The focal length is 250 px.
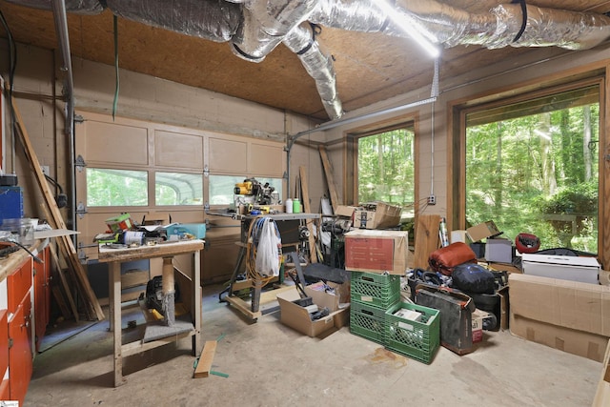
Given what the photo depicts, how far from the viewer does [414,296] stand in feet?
8.64

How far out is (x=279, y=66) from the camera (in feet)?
10.2

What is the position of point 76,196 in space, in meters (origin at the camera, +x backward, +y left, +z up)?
(-2.84, 2.55, 0.07)

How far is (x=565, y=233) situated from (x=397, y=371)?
8.43 ft

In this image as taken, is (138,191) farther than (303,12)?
Yes

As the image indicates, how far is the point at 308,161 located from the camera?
4.98m

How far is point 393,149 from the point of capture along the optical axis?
4.36 metres

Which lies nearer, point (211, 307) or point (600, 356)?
point (600, 356)

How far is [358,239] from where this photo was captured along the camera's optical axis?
2.26 metres

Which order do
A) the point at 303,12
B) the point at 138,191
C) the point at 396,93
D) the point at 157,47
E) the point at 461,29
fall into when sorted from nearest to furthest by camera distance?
the point at 303,12 < the point at 461,29 < the point at 157,47 < the point at 138,191 < the point at 396,93

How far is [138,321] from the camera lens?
255 cm

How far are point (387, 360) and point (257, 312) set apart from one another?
1261 millimetres

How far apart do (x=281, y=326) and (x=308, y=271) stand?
4.73ft

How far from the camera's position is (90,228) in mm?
2924

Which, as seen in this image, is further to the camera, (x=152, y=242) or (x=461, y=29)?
(x=461, y=29)

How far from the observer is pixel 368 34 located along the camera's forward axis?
2549mm

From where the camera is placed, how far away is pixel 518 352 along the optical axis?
203 centimetres

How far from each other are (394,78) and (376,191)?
6.11ft

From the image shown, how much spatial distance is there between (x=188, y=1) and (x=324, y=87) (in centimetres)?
172

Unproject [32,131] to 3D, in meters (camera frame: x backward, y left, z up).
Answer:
(-2.67, 2.86, 0.76)

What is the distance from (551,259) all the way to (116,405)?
11.6 feet

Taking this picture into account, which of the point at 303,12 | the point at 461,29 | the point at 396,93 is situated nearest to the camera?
the point at 303,12

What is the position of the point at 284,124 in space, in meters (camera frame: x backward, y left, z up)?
(-4.62, 0.37, 1.44)
